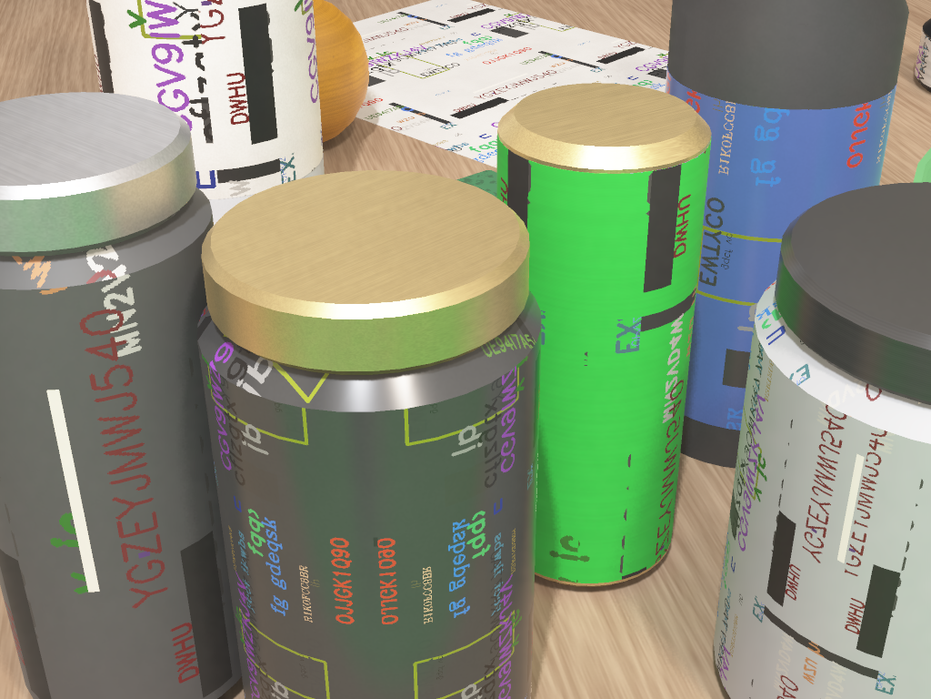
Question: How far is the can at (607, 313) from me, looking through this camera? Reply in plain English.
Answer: It's about 31.2 cm away.

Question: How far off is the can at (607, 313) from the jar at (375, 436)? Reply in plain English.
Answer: approx 9.5 cm

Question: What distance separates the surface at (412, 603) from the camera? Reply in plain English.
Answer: It's about 25.9 cm away.

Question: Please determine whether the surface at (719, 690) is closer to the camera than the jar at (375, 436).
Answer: no

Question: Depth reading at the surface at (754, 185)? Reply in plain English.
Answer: Roughly 36.2 cm from the viewpoint.

